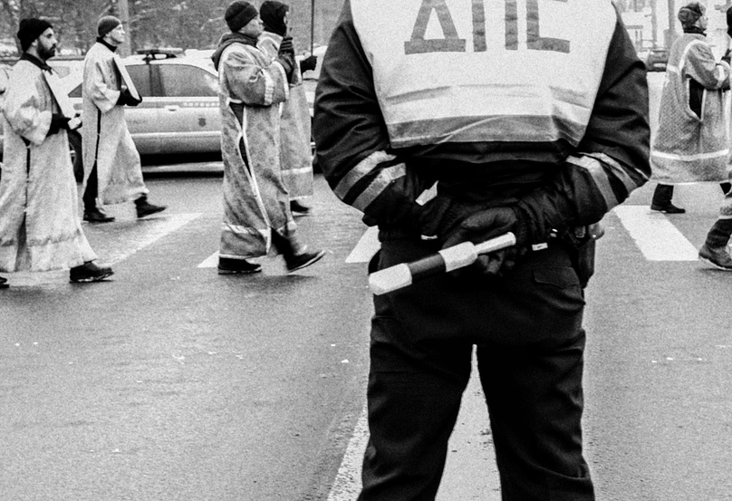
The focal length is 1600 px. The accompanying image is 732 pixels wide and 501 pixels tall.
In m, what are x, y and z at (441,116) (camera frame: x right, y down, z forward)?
(0.15, -0.26, 3.13)

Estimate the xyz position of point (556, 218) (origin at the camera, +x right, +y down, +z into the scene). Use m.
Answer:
(0.38, -0.06, 3.15)

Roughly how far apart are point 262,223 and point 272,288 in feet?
2.58

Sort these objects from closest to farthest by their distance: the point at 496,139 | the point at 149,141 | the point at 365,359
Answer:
the point at 496,139 < the point at 365,359 < the point at 149,141

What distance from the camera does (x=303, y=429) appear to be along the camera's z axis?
6147 mm

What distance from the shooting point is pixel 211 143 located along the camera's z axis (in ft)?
66.3

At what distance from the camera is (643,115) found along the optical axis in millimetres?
3261

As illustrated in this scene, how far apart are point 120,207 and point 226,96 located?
5716mm

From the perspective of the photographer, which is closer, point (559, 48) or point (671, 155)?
point (559, 48)

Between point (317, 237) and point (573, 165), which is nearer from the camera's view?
point (573, 165)

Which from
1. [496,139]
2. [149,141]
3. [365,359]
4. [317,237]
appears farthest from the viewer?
[149,141]

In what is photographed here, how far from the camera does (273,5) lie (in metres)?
12.1

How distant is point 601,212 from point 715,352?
14.8 ft

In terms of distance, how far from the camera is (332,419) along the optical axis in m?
6.30

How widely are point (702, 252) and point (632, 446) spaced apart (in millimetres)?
4947

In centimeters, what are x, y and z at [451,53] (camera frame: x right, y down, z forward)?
(17, -39, 312)

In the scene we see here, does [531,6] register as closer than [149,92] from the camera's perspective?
Yes

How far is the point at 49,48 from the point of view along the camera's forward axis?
10670 millimetres

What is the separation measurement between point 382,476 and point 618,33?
40.3 inches

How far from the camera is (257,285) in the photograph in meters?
10.3

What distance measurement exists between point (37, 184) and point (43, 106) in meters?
0.52

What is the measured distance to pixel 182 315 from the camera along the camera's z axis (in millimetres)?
9118

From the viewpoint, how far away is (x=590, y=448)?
18.9 ft
